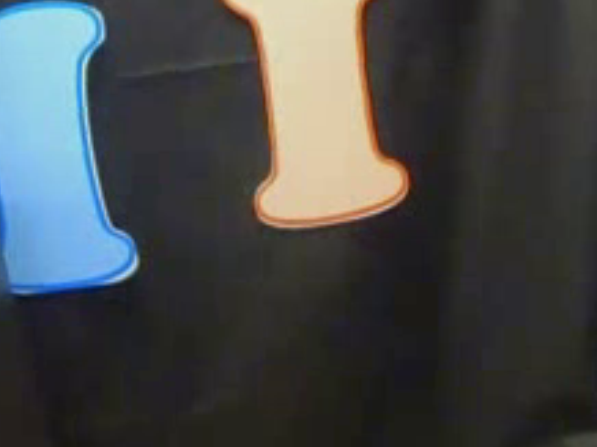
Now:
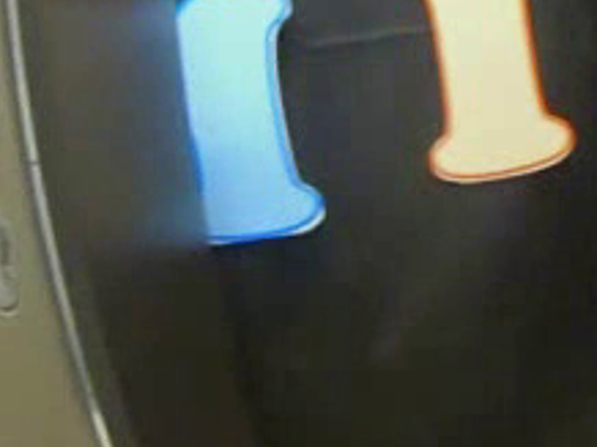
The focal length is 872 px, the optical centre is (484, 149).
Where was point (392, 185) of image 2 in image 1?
[213, 229]
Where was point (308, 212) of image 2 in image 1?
[120, 260]
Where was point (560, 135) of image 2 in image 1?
[395, 178]
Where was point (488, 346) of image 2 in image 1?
[319, 401]
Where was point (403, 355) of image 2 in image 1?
[230, 412]
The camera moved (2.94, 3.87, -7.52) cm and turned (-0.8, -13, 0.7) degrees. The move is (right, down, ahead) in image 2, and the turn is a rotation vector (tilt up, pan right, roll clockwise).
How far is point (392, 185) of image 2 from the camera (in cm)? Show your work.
Same point in image 1: (213, 229)
Lens distortion: too large to triangulate
Estimated depth ≈ 98.4 cm
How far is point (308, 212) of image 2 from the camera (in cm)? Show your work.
Same point in image 1: (120, 260)
Lens distortion: too large to triangulate
Estimated depth ≈ 93.1 cm
